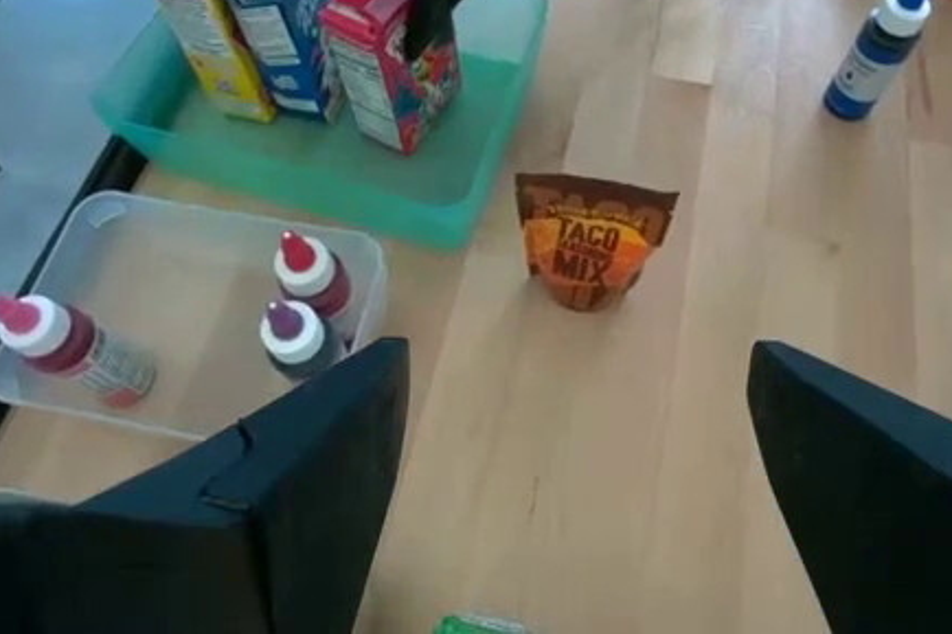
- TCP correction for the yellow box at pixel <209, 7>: 189 millimetres left and 46 millimetres up
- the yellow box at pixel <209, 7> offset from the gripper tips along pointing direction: 341 millimetres
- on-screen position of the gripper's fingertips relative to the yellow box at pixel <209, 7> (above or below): below
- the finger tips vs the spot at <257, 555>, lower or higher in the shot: higher
